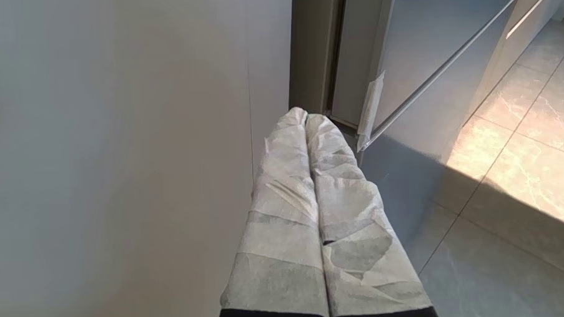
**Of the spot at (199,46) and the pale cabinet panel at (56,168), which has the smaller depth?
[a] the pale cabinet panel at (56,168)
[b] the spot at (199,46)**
a

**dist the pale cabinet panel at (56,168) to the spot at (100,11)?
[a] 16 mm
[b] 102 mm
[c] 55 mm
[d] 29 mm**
b

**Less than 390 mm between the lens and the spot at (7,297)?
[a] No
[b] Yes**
b

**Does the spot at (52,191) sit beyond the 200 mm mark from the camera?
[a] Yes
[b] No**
a

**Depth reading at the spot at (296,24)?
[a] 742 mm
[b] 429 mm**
b

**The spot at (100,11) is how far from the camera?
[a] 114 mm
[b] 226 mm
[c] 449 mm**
b

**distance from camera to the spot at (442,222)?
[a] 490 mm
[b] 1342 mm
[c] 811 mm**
b

